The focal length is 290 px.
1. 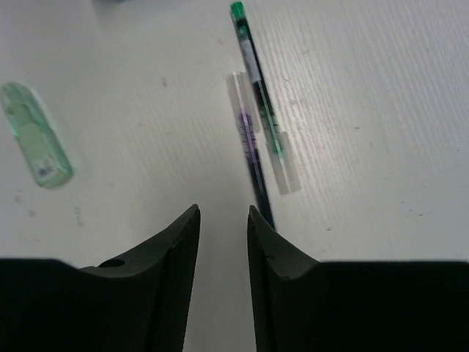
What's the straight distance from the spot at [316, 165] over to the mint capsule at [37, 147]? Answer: 0.209 m
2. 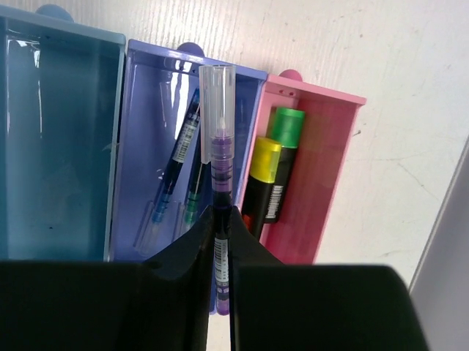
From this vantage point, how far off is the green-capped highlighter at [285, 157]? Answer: 0.243 m
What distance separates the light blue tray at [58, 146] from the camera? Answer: 0.201 m
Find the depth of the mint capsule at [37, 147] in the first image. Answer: 0.215 m
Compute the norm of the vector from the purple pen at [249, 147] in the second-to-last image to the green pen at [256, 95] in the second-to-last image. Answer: 0.037 m
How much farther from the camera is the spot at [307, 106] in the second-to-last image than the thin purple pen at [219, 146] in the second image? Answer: 0.082 m
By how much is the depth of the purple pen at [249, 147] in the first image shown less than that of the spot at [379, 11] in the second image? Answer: 0.041 m
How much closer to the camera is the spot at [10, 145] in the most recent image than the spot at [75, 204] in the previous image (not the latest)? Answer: 0.035 m
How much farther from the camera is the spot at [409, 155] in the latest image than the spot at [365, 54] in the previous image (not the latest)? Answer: 0.117 m
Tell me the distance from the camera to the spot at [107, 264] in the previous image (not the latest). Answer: 0.076 m
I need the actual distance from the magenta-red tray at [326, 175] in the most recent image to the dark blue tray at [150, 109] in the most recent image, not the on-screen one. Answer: 0.141 m
